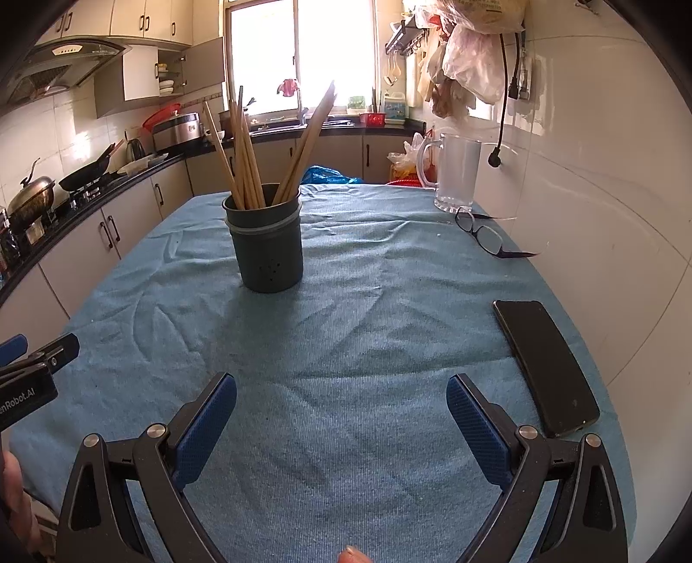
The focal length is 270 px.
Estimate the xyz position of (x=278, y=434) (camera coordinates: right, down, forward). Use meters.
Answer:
(-0.044, 0.095, 0.168)

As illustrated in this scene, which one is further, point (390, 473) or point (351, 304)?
point (351, 304)

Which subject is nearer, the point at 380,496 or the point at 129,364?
the point at 380,496

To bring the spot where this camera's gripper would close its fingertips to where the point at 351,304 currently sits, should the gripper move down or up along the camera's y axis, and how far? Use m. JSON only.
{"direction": "up", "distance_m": 0.032}

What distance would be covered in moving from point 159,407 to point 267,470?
11.2cm

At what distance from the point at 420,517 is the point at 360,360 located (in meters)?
0.135

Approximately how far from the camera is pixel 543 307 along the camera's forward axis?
24.8 cm

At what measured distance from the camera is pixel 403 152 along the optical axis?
1285mm

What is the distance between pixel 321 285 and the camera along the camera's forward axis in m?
0.298

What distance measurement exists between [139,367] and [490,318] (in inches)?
14.47

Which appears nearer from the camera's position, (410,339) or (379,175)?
(410,339)

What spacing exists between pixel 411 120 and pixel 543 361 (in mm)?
1693

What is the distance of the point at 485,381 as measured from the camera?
0.637 ft

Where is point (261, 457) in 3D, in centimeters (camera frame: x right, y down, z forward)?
(-5.5, 10.8, 15.4)

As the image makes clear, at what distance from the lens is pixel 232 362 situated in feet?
0.711

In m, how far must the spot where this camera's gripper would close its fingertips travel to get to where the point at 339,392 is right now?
0.075

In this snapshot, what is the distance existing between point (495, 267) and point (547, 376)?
0.607 feet

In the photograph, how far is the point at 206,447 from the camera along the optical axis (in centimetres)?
7.5

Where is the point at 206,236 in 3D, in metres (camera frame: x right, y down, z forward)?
(-0.230, -0.108, 0.406)

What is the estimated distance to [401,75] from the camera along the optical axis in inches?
48.76

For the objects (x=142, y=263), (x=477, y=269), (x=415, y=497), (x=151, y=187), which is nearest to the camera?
(x=415, y=497)

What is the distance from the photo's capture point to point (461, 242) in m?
0.373

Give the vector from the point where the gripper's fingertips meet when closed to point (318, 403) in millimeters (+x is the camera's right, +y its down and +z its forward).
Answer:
(-18, 41, 60)

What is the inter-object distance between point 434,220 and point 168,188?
1454 mm

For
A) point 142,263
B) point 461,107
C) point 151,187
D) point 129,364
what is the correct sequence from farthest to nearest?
point 151,187 → point 461,107 → point 142,263 → point 129,364

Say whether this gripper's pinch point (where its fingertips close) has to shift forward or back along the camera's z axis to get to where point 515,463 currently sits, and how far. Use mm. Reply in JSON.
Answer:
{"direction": "back", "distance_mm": 75}

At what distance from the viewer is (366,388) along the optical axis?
0.198 m
